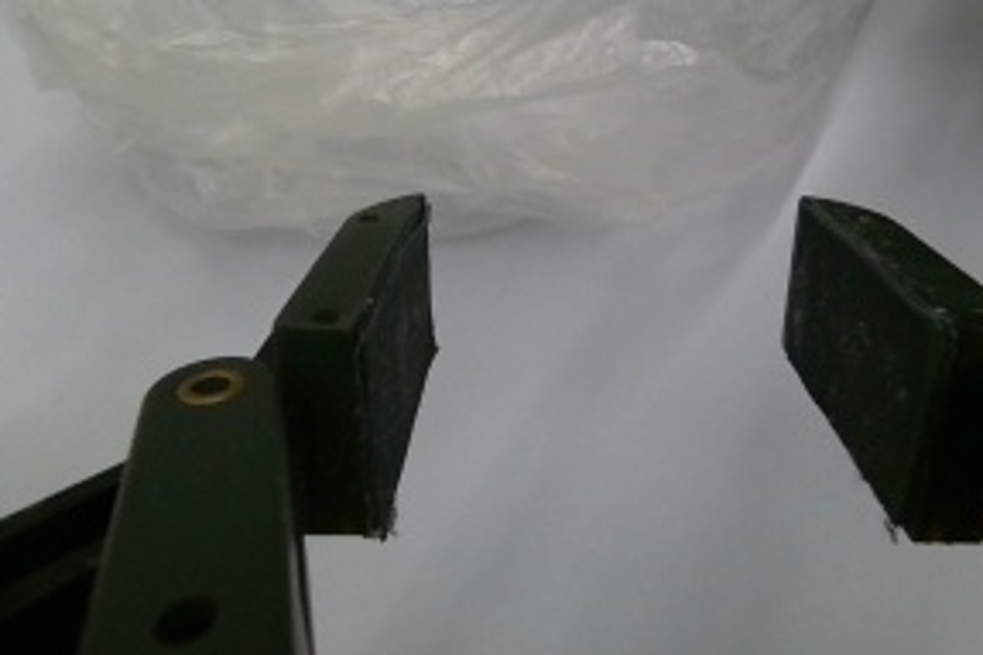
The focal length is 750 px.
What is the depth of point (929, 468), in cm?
7.6
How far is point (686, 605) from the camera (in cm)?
17.4
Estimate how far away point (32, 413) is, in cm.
17.1
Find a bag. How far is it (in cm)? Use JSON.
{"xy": [498, 56], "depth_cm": 17.3}
